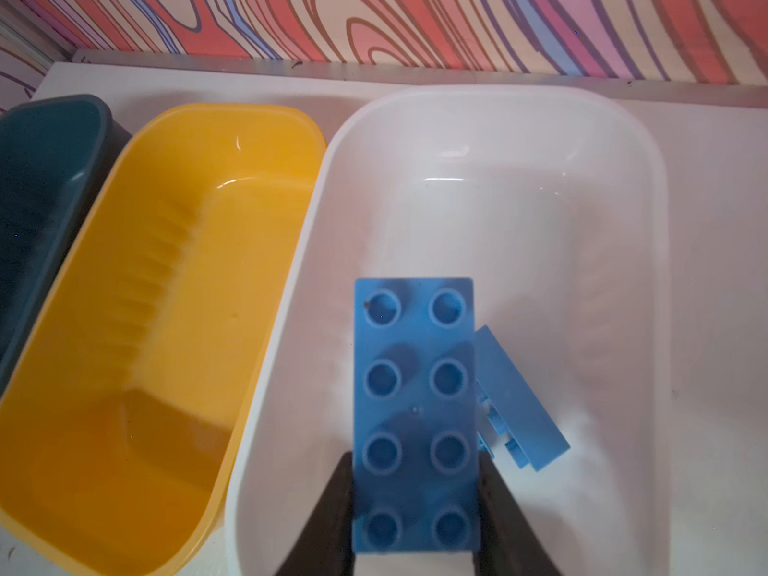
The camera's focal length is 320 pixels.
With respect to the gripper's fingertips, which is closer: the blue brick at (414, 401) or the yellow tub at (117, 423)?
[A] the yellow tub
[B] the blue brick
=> B
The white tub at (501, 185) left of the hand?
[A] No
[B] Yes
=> A
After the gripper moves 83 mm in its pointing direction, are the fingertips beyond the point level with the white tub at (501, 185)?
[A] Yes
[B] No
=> B
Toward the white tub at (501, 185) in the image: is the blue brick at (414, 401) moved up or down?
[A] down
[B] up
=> B
